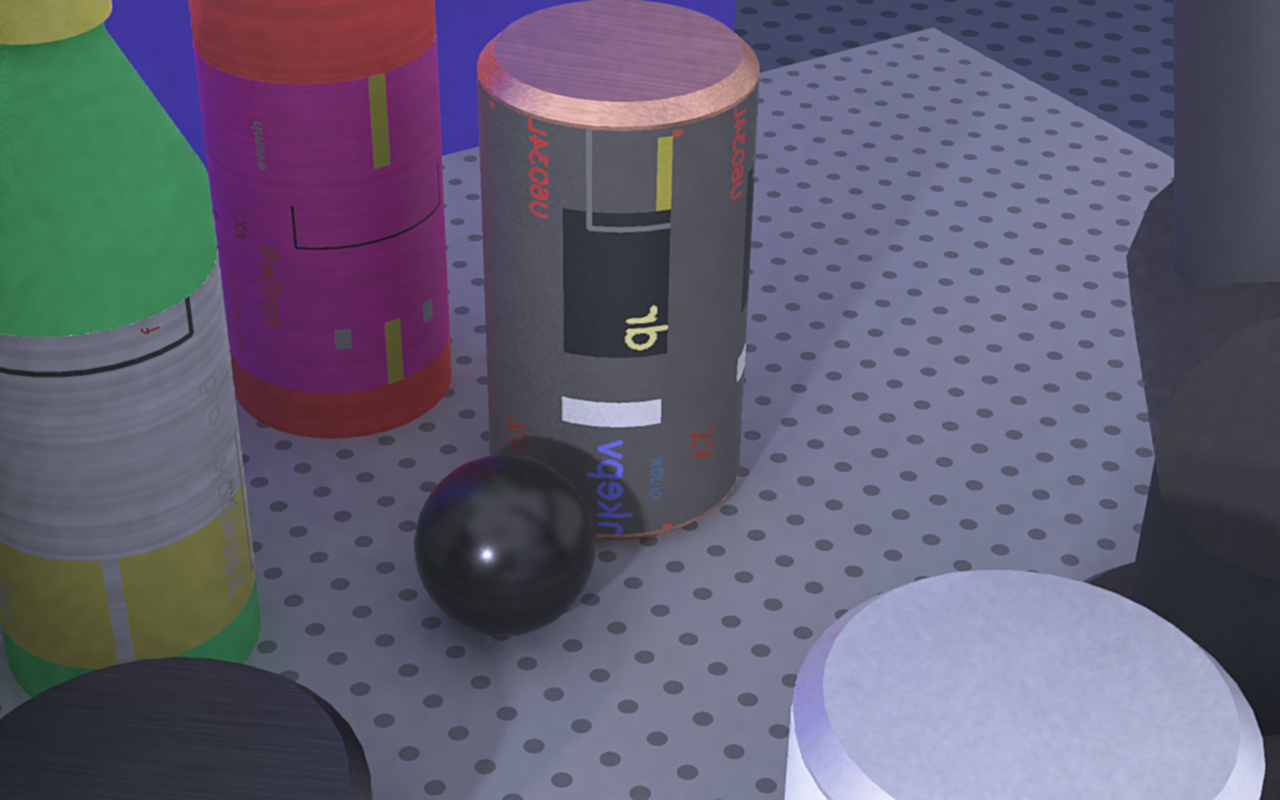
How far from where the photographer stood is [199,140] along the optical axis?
0.803 metres

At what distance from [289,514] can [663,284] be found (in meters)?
0.123

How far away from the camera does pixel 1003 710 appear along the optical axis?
0.279m

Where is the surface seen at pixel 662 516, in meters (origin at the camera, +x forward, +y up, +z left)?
(0.502, -0.029, -0.006)

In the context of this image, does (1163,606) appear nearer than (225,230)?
Yes

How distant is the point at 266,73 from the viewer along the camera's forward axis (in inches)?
19.09

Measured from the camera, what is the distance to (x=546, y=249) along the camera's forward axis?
461 mm

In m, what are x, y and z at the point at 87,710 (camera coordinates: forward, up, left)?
(0.403, -0.063, 0.111)

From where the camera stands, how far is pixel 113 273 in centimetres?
39.1

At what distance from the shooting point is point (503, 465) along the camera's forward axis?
0.462m

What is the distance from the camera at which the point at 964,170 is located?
681mm

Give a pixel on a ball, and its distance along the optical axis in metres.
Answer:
(504,545), 0.450 metres

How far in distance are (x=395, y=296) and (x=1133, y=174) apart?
283 mm

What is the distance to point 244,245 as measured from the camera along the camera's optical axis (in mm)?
517

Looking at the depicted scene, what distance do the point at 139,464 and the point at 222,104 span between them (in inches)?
4.66

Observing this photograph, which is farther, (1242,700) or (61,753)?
(61,753)

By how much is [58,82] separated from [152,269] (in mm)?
40

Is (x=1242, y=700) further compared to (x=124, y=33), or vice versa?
(x=124, y=33)
